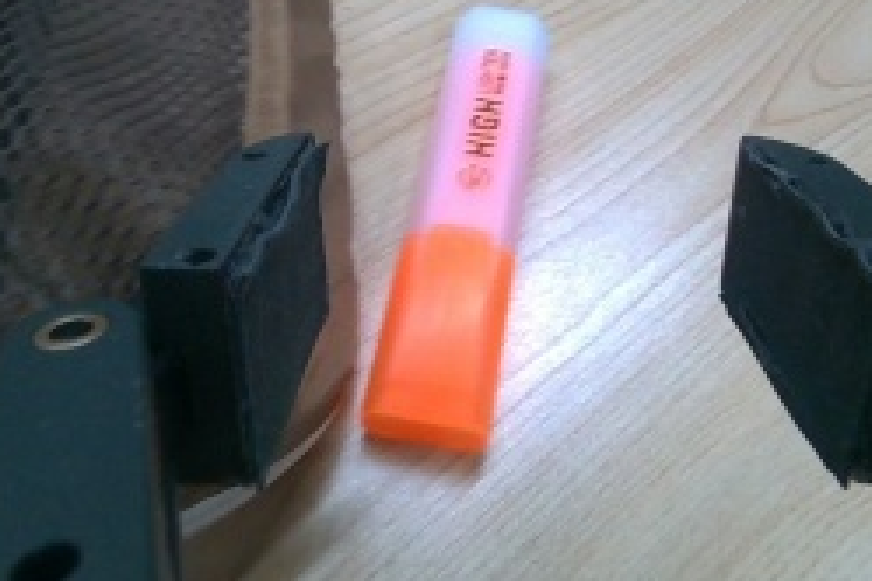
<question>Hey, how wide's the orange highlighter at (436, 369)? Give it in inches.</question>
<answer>0.8in</answer>
